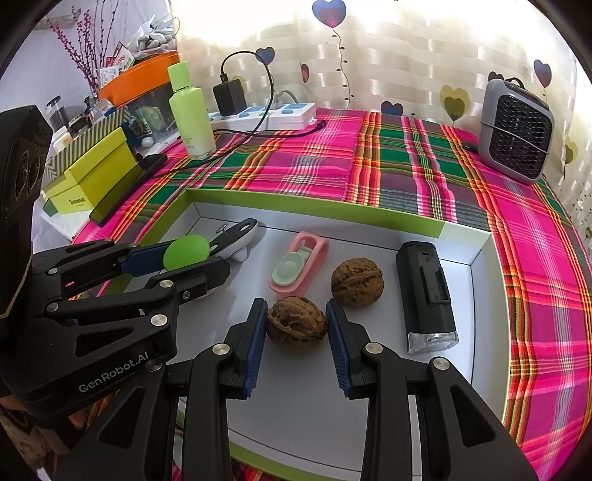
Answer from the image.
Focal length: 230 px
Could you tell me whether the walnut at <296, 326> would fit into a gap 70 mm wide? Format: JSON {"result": true}
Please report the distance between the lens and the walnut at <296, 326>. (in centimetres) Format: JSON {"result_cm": 10.2}
